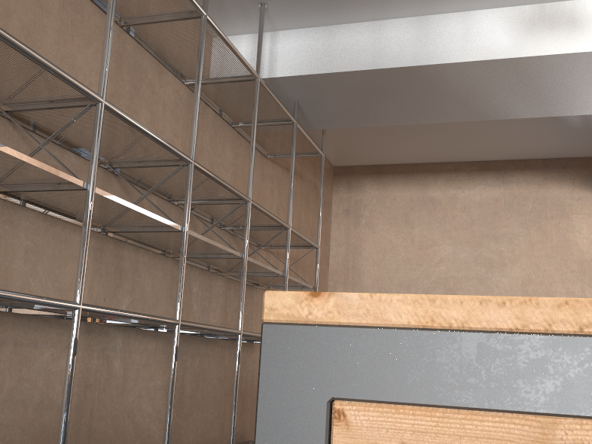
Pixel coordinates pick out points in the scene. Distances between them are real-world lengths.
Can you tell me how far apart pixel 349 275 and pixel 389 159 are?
1012 mm

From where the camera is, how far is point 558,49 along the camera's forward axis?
290 cm

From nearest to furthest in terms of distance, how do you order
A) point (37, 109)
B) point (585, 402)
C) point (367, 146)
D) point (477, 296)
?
point (585, 402), point (477, 296), point (37, 109), point (367, 146)

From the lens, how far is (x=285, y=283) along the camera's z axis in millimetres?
3362

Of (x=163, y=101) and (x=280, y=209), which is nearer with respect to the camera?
(x=163, y=101)

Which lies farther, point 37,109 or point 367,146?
point 367,146

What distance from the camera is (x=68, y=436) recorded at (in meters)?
2.27

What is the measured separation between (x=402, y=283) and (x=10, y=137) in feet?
12.6

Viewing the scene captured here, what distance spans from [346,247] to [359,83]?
8.06ft

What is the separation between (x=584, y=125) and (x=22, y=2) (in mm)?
3724

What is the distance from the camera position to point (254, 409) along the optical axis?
3.93 metres

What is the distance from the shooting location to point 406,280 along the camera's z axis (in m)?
5.39

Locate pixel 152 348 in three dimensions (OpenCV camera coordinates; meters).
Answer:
(-0.61, 0.54, 2.82)

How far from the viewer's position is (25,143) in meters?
2.10

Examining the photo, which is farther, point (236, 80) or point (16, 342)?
point (236, 80)

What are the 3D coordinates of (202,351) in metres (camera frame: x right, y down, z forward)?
(-0.46, 0.64, 3.28)

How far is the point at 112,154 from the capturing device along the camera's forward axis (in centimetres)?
237

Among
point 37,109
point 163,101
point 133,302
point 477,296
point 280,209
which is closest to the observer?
point 477,296

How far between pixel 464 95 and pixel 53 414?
2399 mm

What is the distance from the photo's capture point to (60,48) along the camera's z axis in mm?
2273

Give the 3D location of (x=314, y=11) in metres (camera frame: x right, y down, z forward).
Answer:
(0.09, -0.98, 3.14)

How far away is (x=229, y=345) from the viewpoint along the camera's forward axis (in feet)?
11.8

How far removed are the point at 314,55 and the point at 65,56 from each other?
132cm
